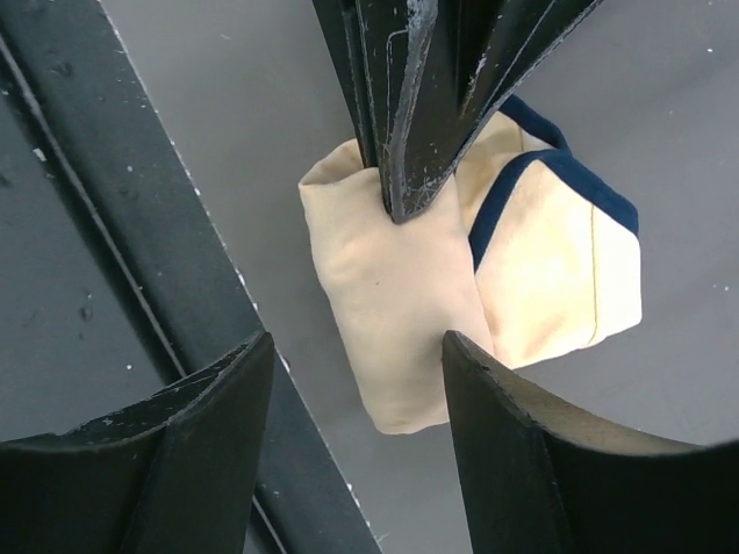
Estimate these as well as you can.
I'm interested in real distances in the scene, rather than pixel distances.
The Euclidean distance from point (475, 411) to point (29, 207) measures 15.7 cm.
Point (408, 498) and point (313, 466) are 4.2 cm apart.
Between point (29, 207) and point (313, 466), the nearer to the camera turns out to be point (29, 207).
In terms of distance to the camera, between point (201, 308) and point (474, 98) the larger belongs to point (201, 308).
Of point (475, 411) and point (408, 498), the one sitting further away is point (408, 498).
